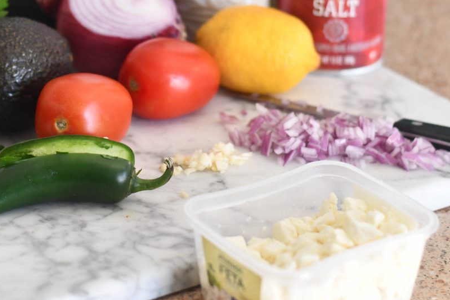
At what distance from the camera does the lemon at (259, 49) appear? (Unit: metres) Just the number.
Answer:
0.793
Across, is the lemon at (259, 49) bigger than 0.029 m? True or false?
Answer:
true
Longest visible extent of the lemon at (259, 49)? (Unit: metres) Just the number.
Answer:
0.080
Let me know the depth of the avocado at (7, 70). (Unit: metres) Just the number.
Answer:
0.749
